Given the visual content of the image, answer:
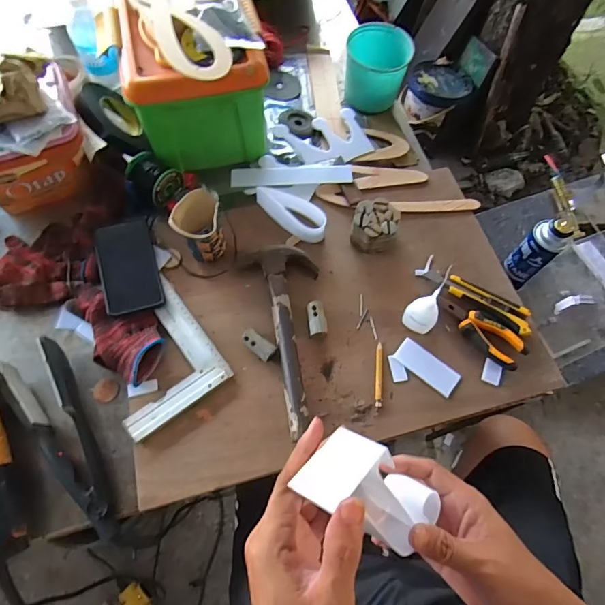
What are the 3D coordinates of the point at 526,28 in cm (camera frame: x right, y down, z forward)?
(70.3, -85.9, 130.7)

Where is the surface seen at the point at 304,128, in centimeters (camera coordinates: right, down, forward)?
(0.5, -33.3, 79.5)

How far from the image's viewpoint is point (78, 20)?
2.144 feet

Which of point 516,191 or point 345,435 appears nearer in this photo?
point 345,435

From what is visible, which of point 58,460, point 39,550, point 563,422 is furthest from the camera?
point 563,422

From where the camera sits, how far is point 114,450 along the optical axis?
0.56 meters

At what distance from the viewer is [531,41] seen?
1333mm

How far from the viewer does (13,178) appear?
0.65 meters

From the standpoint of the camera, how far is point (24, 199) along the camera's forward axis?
0.69 metres

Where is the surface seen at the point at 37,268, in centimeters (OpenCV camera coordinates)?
(-41.4, -5.3, 65.0)

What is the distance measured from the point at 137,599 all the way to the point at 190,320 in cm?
87.7

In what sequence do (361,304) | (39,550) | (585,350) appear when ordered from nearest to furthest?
1. (361,304)
2. (585,350)
3. (39,550)

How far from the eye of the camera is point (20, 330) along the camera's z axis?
621 millimetres

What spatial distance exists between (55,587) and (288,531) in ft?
4.02

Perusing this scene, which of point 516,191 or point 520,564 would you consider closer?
point 520,564

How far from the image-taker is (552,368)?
59.6 cm

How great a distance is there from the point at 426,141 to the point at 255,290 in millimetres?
1173

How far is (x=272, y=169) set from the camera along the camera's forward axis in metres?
0.73

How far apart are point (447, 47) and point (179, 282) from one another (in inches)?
53.55

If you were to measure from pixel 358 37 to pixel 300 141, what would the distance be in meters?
0.21

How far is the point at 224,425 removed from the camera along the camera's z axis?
0.56 meters

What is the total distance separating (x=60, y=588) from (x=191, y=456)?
94.8cm

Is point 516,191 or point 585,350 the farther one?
point 516,191
